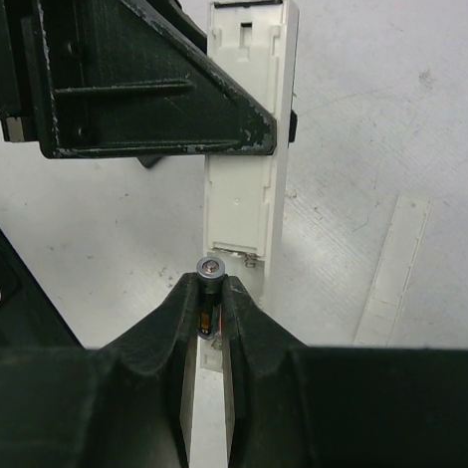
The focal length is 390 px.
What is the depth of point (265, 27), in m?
0.13
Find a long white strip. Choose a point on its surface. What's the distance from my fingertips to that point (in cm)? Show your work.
Where the fingertips would meet: pixel (209, 285), depth ≈ 14.9 cm
Long white strip: pixel (385, 299), depth ≈ 35.0 cm
Ahead = object depth - fingertip depth = 35.0 - 14.9 = 20.1 cm
Right of the fingertips ≈ 15.4 cm
Down from the fingertips ≈ 3.8 cm
Straight-line distance = √(ahead² + right² + down²) = √(20.1² + 15.4² + 3.8²) = 25.6 cm
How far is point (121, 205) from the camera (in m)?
0.43
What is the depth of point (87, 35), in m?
0.14
